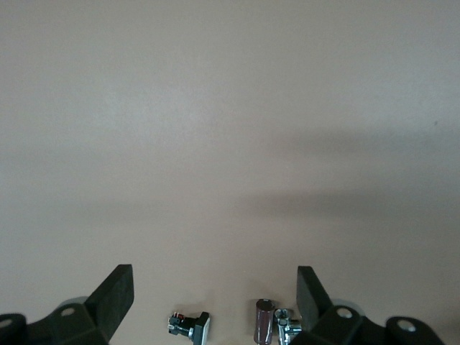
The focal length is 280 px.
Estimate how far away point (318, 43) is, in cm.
36.2
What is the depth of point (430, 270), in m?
0.404
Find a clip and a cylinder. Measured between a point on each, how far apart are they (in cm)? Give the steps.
Clip: at (192, 325), depth ≈ 43.3 cm
Cylinder: at (264, 320), depth ≈ 41.2 cm
Offset across the image ≈ 11.0 cm
Depth offset = 43.3 - 41.2 = 2.1 cm
Straight-line distance = √(offset across the image² + depth offset²) = √(11.0² + 2.1²) = 11.2 cm
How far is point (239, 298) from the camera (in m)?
0.436
